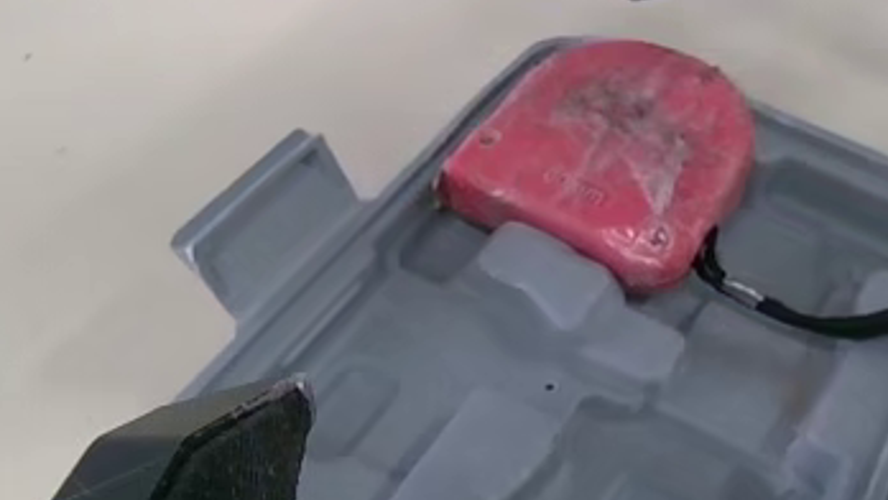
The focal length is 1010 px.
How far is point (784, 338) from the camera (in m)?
0.214
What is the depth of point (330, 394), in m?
0.196
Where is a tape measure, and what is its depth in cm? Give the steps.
Location: (603, 169)
Edge pixels: (499, 103), (736, 206)
Size in pixels = √((736 − 499)² + (206 − 103)²) = 258 px
True size ≈ 6.0 cm
Distance from the camera = focal length × true size ÷ size in pixels = 1010 × 6.0 ÷ 258 = 23.5 cm
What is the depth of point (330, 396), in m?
0.195
